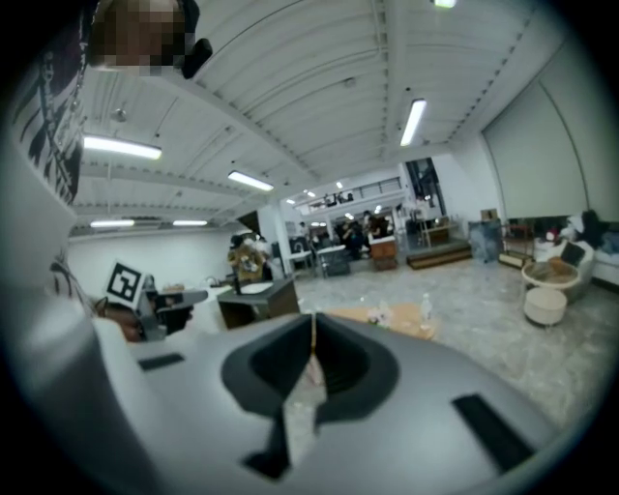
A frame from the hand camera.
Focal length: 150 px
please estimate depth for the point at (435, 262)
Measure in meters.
The camera is 2.64 metres from the point at (435, 262).

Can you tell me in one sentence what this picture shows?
A fisheye view over a grey gripper shows a large white room with a marble-look floor, desks, ceiling lights and several people in the background.

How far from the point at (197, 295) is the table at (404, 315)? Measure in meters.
Around 1.18 metres.

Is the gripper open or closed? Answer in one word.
Closed

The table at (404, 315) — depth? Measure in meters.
It's roughly 0.89 metres from the lens.

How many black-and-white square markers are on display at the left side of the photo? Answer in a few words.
Just one marker.

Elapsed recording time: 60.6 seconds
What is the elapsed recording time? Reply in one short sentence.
The elapsed recording time is 60.6 seconds.

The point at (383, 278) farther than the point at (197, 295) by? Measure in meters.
Roughly 2.64 metres farther from the camera.

